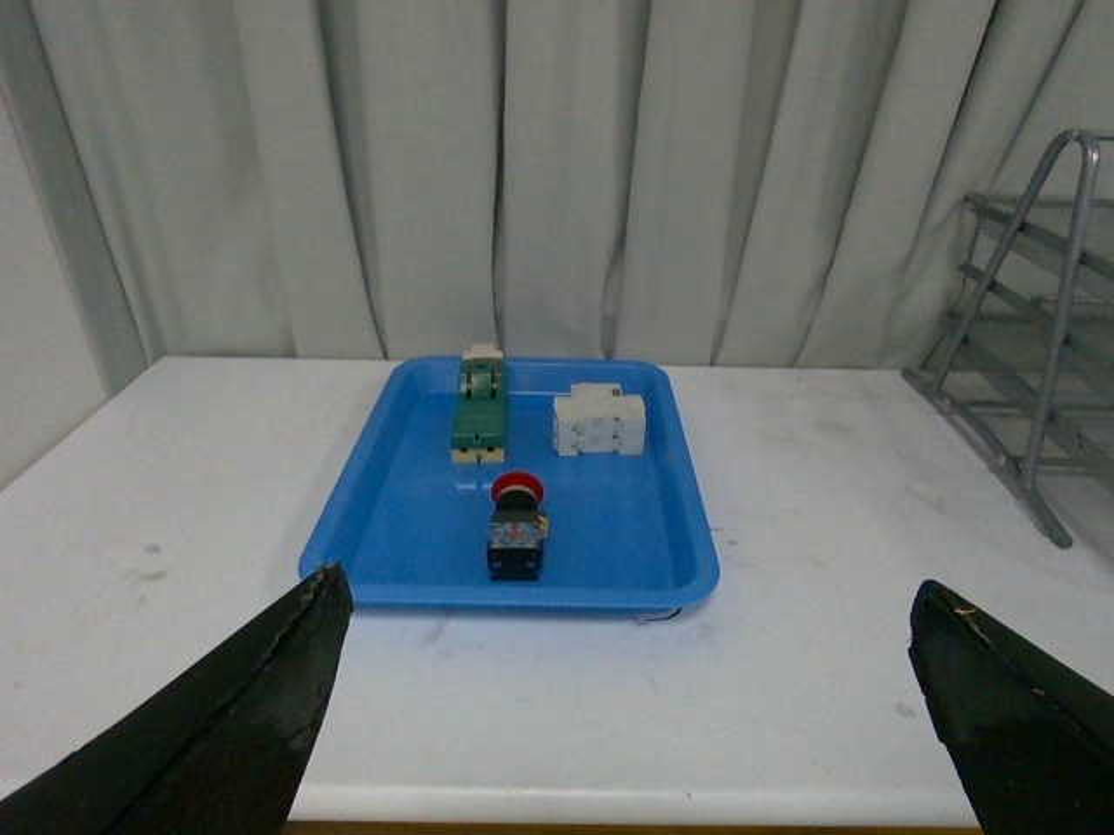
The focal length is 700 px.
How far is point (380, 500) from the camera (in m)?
0.53
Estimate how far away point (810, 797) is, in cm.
34.2
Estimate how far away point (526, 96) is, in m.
0.57
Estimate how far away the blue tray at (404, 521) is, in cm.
50.4
